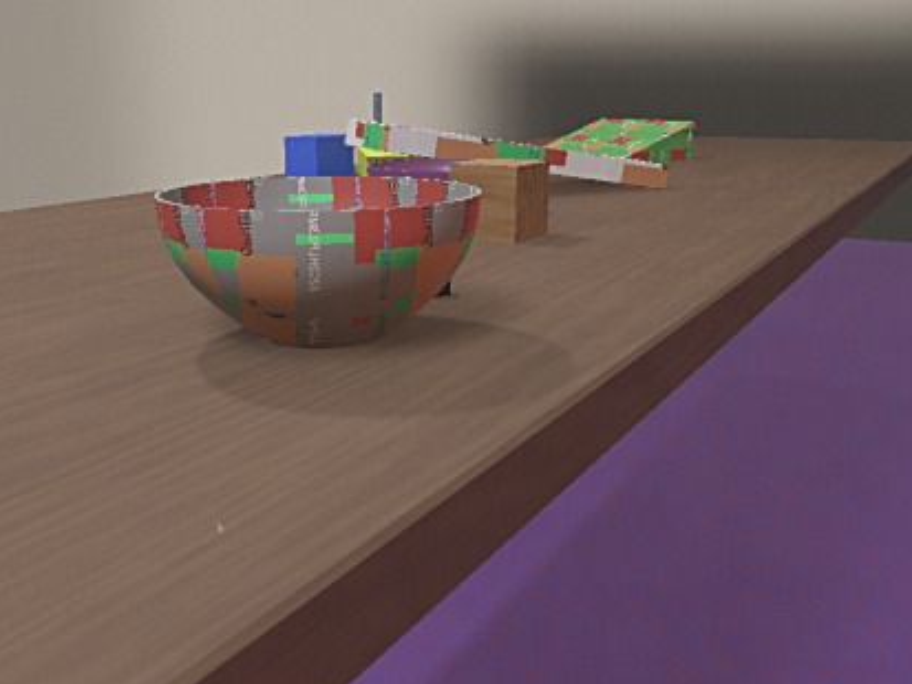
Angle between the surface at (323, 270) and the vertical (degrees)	22
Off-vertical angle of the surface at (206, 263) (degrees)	23
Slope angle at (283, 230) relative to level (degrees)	85
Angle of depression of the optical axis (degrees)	14
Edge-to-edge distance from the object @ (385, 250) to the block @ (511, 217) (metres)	0.17
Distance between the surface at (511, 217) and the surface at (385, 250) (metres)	0.28
